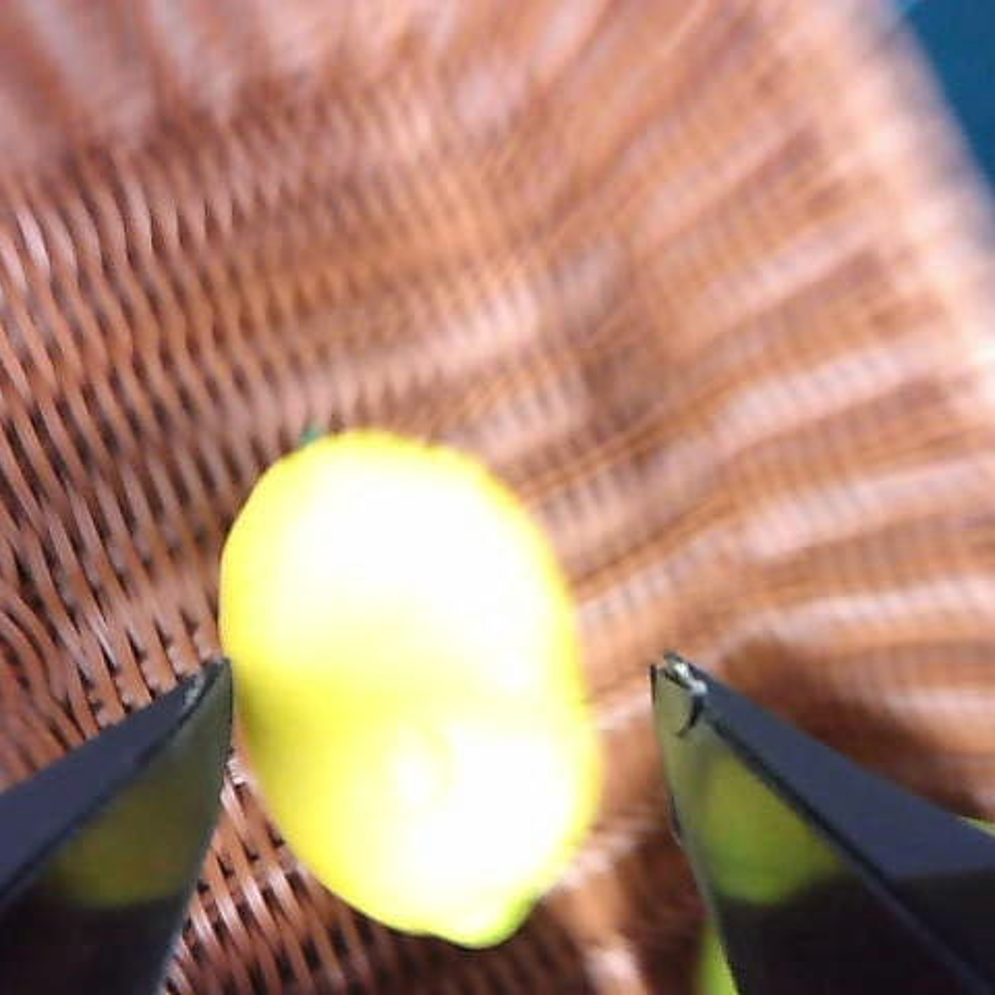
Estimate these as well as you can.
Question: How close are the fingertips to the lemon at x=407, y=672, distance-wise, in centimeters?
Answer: 0.6

